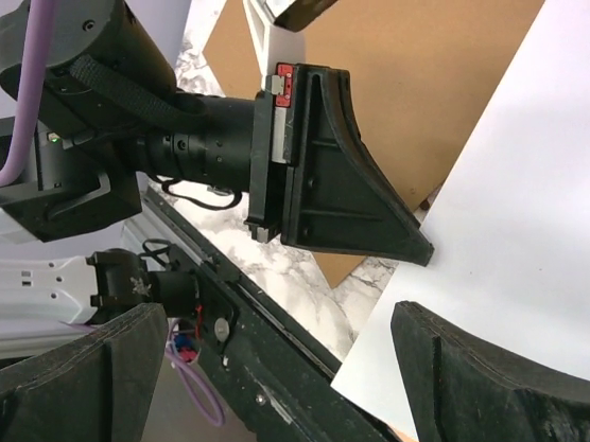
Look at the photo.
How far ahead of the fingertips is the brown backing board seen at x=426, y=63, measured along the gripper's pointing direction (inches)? 9.6 inches.
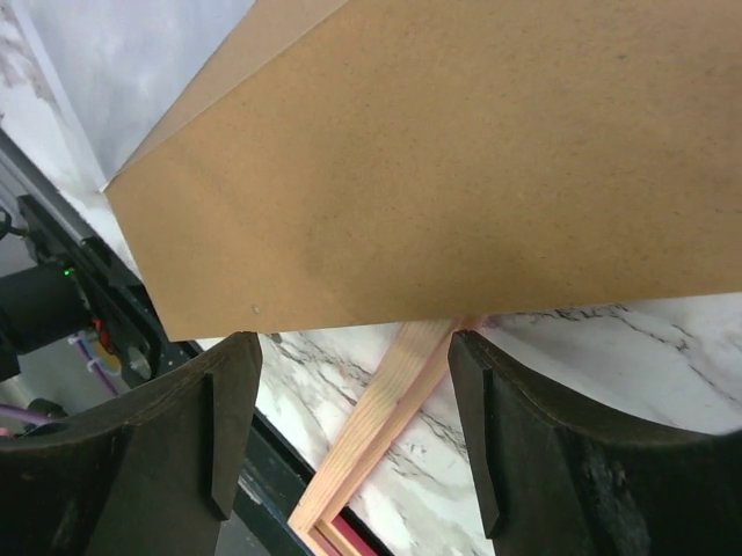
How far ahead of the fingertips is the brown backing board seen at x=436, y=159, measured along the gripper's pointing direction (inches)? 1.0 inches.
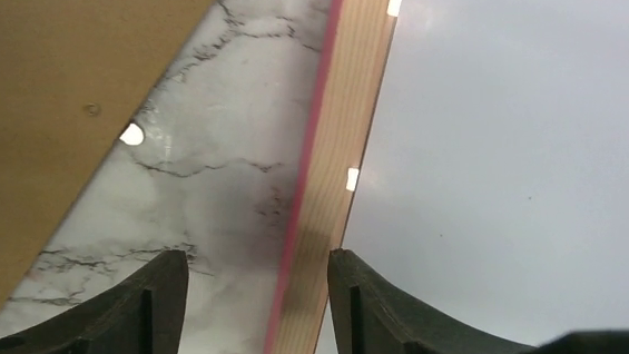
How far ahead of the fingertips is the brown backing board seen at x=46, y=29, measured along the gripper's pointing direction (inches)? 2.3 inches.
